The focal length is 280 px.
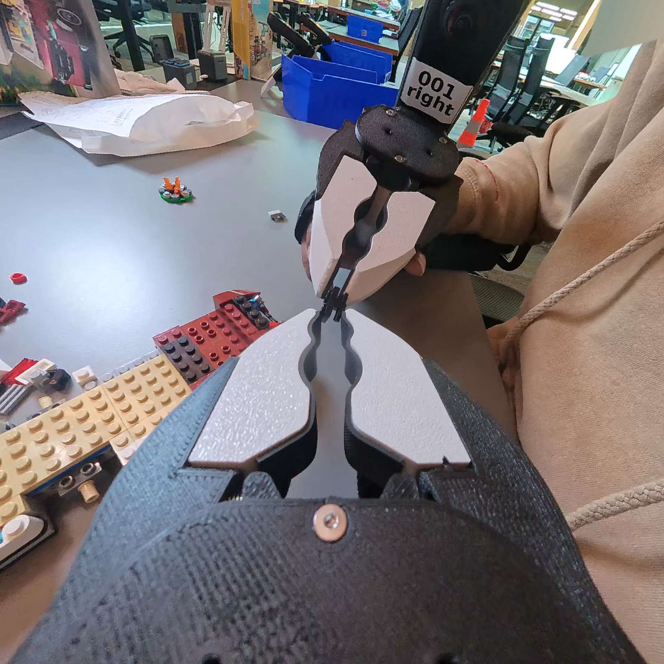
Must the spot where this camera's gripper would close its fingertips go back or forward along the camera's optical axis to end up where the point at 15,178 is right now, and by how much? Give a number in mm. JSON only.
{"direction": "forward", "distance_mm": 139}

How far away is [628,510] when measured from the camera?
0.13 metres

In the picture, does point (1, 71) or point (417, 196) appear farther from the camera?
point (1, 71)

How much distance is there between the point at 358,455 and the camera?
72 mm

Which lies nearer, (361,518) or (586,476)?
(361,518)

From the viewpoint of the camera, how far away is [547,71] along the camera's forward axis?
159.31 inches

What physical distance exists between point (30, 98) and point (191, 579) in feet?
2.06

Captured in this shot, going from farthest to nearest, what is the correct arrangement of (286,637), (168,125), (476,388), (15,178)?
(168,125) → (15,178) → (476,388) → (286,637)

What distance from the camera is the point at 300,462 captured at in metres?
0.07

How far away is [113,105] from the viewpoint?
1.135ft

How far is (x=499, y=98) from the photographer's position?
9.746 ft

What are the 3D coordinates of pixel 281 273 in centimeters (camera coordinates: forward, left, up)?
(26.3, 4.8, 5.5)

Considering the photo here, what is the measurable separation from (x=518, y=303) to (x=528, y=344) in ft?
0.90

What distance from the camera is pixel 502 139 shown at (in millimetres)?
2474

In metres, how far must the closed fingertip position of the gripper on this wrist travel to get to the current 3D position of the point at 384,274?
0.04

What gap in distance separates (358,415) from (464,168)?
304mm

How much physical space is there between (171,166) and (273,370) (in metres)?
0.40

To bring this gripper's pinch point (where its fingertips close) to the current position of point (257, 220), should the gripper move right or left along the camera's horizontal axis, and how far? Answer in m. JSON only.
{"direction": "left", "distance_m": 0.083}

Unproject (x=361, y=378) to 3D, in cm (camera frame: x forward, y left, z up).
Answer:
(8.7, -0.9, -1.4)

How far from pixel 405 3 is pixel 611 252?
470.0 centimetres

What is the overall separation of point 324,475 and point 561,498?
0.424 feet

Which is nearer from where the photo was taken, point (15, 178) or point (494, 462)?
point (494, 462)

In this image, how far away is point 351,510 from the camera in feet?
0.17

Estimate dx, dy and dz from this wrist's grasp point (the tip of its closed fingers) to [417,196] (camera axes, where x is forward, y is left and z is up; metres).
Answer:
(0.028, -0.053, 0.075)

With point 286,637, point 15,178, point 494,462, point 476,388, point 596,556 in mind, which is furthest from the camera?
point 15,178

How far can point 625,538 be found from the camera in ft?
0.42

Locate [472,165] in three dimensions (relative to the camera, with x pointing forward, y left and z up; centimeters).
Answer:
(28.7, -14.5, 17.1)
